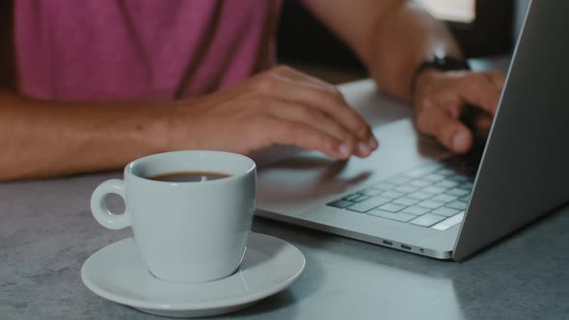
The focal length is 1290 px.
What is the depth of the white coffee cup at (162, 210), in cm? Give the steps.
Edge pixels: (90, 207), (255, 207)
Actual size ≈ 10.9 cm
Size in pixels = 255 - 90 = 165 px
Depth = focal length · actual size / size in pixels = 1290 · 10.9 / 165 = 85.2 cm
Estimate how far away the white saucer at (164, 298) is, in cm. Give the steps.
Edge pixels: (80, 277), (305, 267)
Actual size ≈ 14.8 cm
Size in pixels = √((305 - 80)² + (277 - 267)²) = 225 px
Depth = focal length · actual size / size in pixels = 1290 · 14.8 / 225 = 84.9 cm
